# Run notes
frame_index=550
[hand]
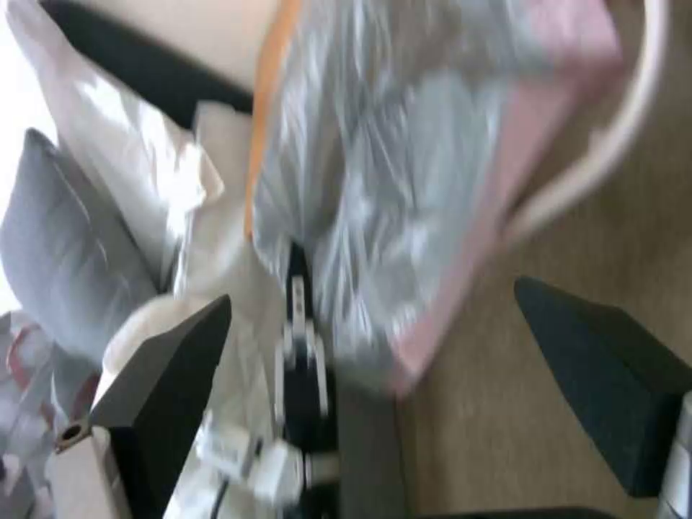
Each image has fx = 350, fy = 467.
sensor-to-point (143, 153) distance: 692 mm.
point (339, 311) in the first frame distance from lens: 251 mm.
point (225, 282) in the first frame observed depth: 656 mm.
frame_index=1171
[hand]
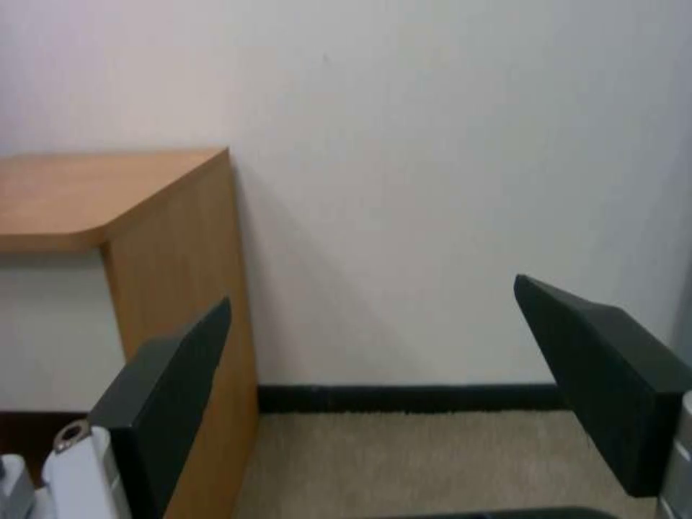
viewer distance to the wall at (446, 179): 616 mm.
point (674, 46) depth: 538 mm.
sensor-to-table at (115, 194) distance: 392 mm.
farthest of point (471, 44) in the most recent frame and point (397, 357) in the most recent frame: Point (397, 357) in the most recent frame.
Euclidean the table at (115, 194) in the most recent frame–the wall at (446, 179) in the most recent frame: 491 mm.
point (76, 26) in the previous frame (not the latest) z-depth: 657 mm.
